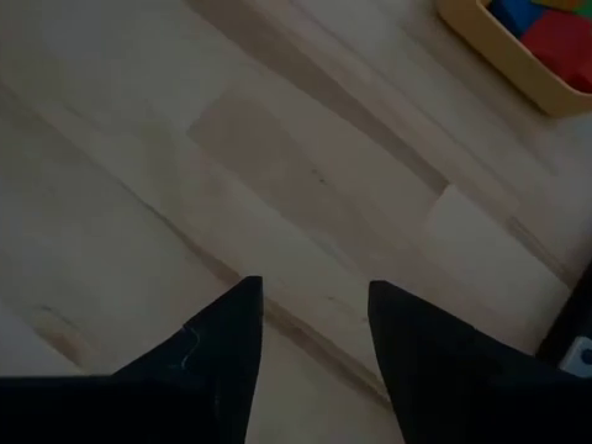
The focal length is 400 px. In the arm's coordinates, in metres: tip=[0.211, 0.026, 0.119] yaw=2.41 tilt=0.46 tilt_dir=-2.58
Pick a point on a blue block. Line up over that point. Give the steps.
Blue block: pixel (516, 20)
Going straight down, the gripper lands at: (269, 274)
Gap right in the picture ≈ 0.154 m
Gap up in the picture ≈ 0.161 m
Picture right, in the arm's axes = (cos(yaw), sin(yaw)) = (cos(2.41), sin(2.41)) = (-0.744, 0.668)
Picture up, in the arm's axes = (-sin(yaw), cos(yaw)) = (-0.668, -0.744)
Move = gap right × picture right + gap up × picture up = 0.154 × (-0.744, 0.668) + 0.161 × (-0.668, -0.744) = (-0.222, -0.017) m
New position = tip + move = (0.211, 0.026) + (-0.222, -0.017) = (-0.011, 0.009) m
Length of the move = √((-0.222)² + (-0.017)²) = 0.223 m
Lined up before the move (within 0.02 m)? 0.223 ≥ 0.02, so no
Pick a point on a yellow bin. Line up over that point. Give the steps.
Yellow bin: pixel (563, 100)
Going straight down, the gripper lands at: (269, 274)
Gap right in the picture ≈ 0.191 m
Gap up in the picture ≈ 0.114 m
Picture right, in the arm's axes = (cos(yaw), sin(yaw)) = (cos(2.41), sin(2.41)) = (-0.744, 0.668)
Picture up, in the arm's axes = (-sin(yaw), cos(yaw)) = (-0.668, -0.744)
Move = gap right × picture right + gap up × picture up = 0.191 × (-0.744, 0.668) + 0.114 × (-0.668, -0.744) = (-0.218, 0.043) m
New position = tip + move = (0.211, 0.026) + (-0.218, 0.043) = (-0.007, 0.069) m
Length of the move = √((-0.218)² + 0.043²) = 0.222 m
Lined up before the move (within 0.02 m)? 0.222 ≥ 0.02, so no
